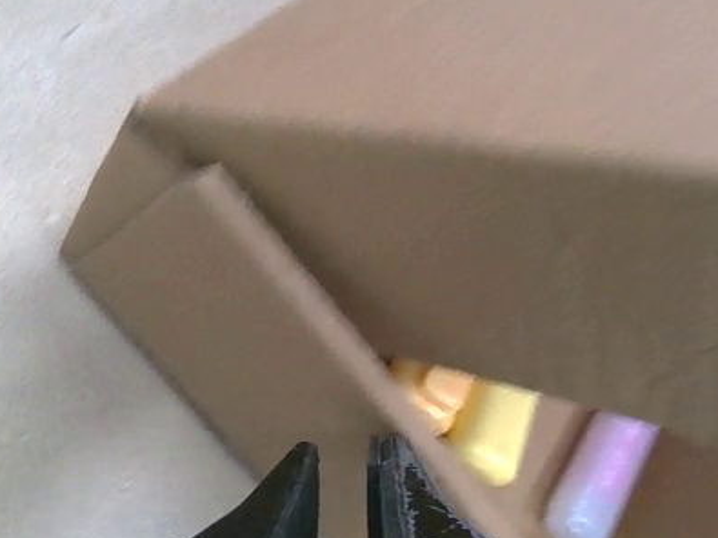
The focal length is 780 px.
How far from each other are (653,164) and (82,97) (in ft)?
0.463

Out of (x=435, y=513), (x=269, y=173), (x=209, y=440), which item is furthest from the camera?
(x=209, y=440)

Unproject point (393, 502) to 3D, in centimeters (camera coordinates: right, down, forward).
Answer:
(0.5, 3.2, 10.5)

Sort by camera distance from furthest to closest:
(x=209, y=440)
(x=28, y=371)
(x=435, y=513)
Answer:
(x=209, y=440)
(x=28, y=371)
(x=435, y=513)

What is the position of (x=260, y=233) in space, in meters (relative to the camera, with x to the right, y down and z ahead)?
(-0.017, -0.006, 0.140)

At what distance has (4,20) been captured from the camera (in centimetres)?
18.1

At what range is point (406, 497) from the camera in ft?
0.353

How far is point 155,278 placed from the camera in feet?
0.539

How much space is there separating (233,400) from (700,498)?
17.7cm

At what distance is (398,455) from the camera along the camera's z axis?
0.427ft

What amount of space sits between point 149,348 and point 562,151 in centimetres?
11.7

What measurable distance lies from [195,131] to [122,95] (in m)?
0.069

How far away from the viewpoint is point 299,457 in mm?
129

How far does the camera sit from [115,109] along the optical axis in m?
0.195

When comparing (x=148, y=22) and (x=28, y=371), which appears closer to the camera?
(x=28, y=371)

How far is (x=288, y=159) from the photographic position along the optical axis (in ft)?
0.422

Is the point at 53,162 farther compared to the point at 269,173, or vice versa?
the point at 53,162

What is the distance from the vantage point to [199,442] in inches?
7.60

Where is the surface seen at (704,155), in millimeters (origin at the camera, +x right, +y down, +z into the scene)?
(41, -13, 92)

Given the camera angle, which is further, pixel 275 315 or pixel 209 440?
pixel 209 440

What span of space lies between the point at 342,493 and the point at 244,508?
0.072 meters

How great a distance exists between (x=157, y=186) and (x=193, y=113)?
0.020 meters

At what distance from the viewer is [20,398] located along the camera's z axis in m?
0.168
